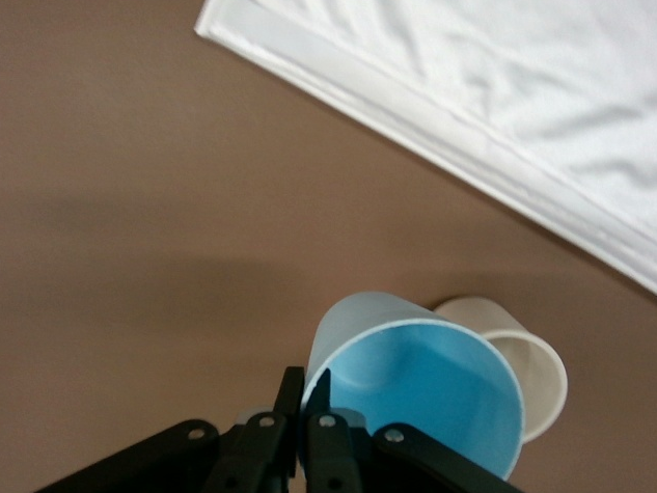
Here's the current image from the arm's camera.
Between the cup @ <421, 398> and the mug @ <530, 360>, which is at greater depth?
mug
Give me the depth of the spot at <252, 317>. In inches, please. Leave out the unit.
14.6
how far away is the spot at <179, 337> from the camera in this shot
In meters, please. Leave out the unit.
0.378
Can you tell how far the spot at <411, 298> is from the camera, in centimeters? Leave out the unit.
35.8
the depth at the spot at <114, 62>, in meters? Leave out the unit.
0.328
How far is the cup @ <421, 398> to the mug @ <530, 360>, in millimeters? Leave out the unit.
152
